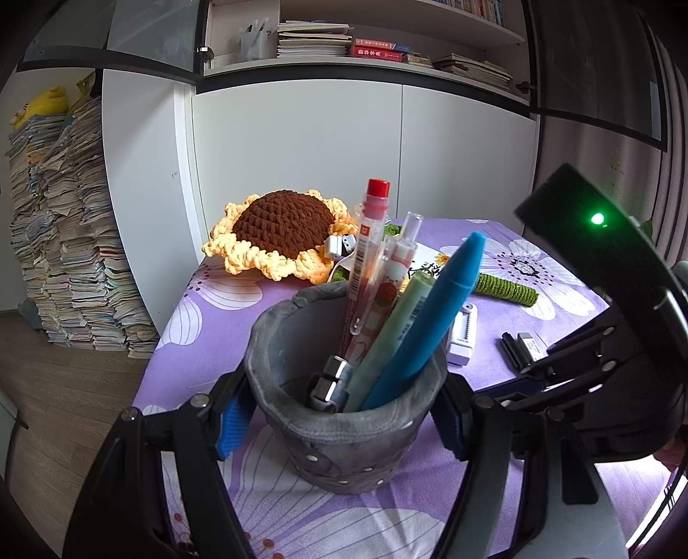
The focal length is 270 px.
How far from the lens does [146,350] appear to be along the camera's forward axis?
775mm

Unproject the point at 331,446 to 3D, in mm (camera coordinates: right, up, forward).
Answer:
(-4, -47, 65)

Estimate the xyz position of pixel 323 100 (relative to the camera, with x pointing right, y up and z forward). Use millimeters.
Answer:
(-51, 417, 507)

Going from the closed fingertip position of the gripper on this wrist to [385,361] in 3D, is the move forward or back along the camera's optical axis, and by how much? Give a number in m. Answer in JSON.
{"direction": "back", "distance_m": 0.039}

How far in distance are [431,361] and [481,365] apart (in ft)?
0.460

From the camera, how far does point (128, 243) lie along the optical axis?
1.691 feet

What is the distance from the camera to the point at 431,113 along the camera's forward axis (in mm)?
559

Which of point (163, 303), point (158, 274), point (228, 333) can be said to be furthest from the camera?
point (163, 303)

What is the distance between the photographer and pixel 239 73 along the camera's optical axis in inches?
17.50

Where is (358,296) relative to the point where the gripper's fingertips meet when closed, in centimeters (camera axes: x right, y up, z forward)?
(0.5, 2.9, -3.0)

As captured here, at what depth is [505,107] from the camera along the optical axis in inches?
22.82

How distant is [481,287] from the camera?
26.7 centimetres

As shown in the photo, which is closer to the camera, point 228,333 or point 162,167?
point 228,333

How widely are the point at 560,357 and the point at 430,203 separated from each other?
65.2cm

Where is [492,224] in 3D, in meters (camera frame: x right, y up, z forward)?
(0.316, 0.122, 0.495)

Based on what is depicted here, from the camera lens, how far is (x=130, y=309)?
2.255 feet

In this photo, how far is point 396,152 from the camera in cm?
60.5

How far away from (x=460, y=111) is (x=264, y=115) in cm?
51.0

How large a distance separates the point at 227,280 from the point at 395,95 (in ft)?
1.882

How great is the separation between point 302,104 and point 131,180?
0.449 metres

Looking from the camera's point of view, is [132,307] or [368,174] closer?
[368,174]

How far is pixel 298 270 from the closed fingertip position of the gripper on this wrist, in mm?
158

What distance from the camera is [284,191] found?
1.045 ft

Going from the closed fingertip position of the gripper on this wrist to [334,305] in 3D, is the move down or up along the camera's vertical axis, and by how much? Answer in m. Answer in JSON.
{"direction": "up", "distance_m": 0.024}

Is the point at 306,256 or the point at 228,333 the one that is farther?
the point at 306,256

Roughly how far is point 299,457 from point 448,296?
0.078 metres

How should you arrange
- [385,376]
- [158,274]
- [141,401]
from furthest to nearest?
[158,274], [141,401], [385,376]
